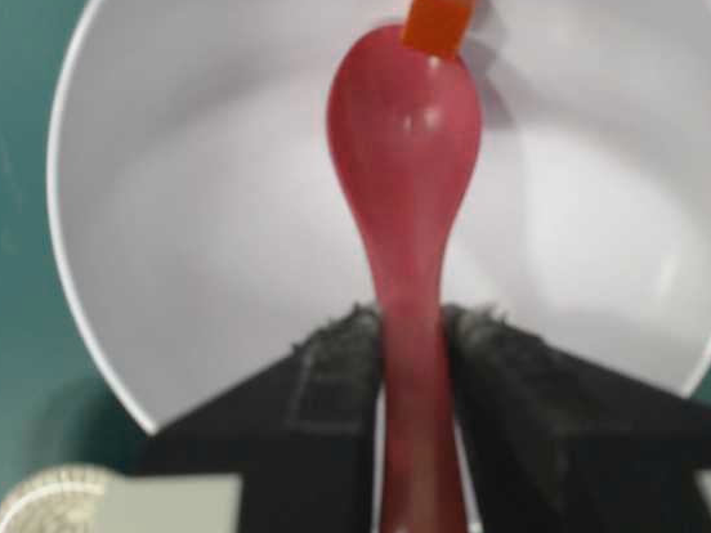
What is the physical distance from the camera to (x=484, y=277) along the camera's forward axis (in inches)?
9.59

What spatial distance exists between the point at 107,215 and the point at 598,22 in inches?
5.11

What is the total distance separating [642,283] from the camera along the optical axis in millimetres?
205

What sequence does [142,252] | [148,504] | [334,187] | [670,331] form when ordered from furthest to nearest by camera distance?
[334,187], [142,252], [670,331], [148,504]

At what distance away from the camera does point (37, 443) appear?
27.7cm

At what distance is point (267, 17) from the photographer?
22.5cm

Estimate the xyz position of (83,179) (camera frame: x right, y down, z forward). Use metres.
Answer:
(-0.065, -0.021, 0.199)

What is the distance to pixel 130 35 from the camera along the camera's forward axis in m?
0.200

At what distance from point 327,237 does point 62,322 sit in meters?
0.093

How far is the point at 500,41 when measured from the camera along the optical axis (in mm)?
230

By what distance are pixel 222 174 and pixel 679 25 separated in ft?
0.405

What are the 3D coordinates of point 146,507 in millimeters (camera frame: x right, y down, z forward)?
(-19, 21, 74)

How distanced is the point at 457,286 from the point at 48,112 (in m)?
0.137

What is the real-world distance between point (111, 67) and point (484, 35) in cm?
9.9

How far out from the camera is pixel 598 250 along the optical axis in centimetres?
22.1

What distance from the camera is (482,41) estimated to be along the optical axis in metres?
0.231

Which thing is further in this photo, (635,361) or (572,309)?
(572,309)

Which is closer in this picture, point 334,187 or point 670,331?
point 670,331

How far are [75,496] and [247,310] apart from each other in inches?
3.17

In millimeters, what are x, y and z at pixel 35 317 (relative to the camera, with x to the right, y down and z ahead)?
(-104, 17, 271)

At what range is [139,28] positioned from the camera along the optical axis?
202 mm

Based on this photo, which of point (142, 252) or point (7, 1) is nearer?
point (142, 252)

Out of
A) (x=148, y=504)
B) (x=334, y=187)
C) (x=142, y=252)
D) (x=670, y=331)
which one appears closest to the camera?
(x=148, y=504)
